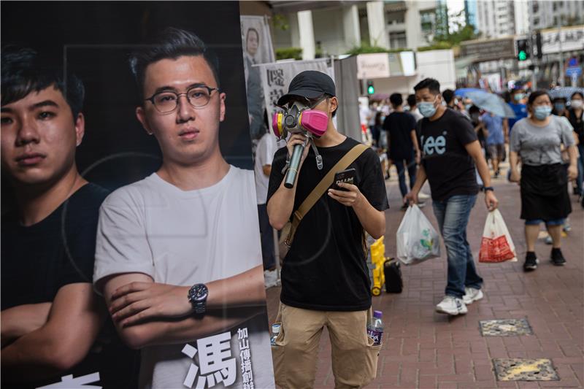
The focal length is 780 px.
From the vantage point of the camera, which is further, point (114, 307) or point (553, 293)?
point (553, 293)

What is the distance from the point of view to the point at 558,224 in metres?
8.32

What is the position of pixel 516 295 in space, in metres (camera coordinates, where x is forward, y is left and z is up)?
(7.34, -2.11, -0.96)

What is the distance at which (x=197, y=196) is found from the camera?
102 inches

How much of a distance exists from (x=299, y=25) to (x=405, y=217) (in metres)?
37.6

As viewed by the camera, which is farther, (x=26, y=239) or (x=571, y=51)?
(x=571, y=51)

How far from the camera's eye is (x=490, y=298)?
7309mm

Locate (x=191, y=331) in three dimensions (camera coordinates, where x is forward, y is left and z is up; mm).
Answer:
(2605, 336, -459)

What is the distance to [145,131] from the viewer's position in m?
2.46

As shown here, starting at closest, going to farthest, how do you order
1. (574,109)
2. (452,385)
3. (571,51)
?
(452,385), (574,109), (571,51)

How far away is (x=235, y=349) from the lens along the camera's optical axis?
2.72 m

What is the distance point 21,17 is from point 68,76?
8.2 inches

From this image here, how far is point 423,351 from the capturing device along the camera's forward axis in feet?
19.1

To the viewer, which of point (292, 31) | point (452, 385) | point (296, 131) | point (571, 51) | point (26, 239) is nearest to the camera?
point (26, 239)

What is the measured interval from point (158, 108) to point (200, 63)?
22 cm

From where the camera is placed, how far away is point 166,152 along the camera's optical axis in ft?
8.27

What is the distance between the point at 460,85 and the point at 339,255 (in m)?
56.1

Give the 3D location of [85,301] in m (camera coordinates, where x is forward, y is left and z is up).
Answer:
(2.34, 0.62, -0.32)

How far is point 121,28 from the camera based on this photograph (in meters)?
2.37

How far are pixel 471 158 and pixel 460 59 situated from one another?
5129 cm

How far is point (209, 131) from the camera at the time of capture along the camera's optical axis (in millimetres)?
2627

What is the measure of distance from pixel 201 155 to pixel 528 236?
6.48 metres

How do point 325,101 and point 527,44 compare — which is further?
point 527,44
